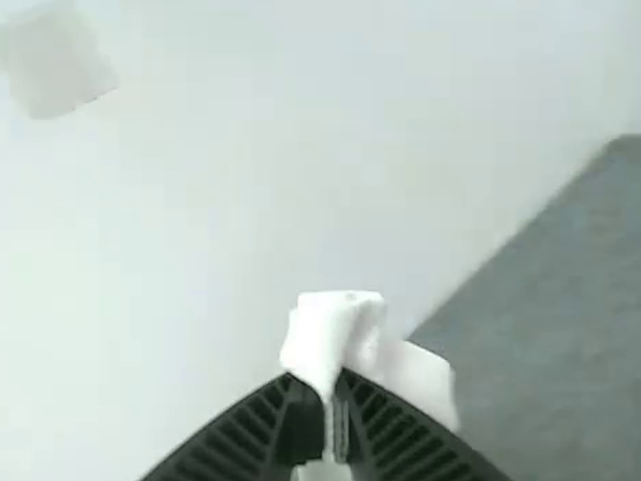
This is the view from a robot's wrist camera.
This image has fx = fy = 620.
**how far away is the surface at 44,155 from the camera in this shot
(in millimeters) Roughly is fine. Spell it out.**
Four hundred forty-seven millimetres

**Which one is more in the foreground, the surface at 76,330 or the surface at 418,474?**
The surface at 418,474

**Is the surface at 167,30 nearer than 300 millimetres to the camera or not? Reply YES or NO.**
NO

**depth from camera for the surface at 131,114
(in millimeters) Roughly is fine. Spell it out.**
Four hundred sixty-nine millimetres

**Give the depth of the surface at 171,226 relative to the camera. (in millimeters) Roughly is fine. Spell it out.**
Five hundred six millimetres

